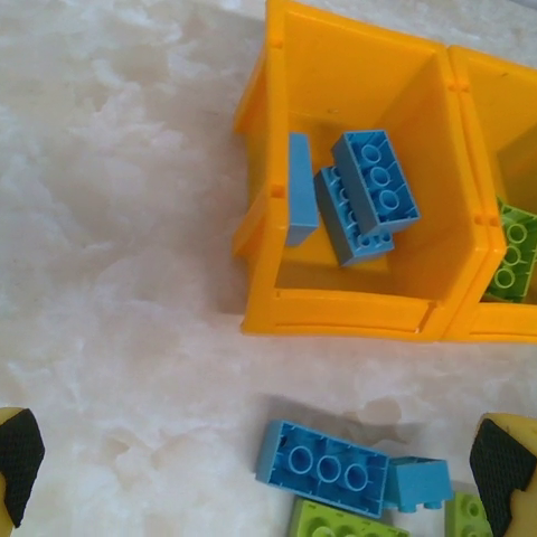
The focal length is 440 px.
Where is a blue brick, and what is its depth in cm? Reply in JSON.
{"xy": [323, 469], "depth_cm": 22.9}
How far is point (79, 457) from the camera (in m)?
0.214
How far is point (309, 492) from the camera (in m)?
0.218
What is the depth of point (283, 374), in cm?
25.6
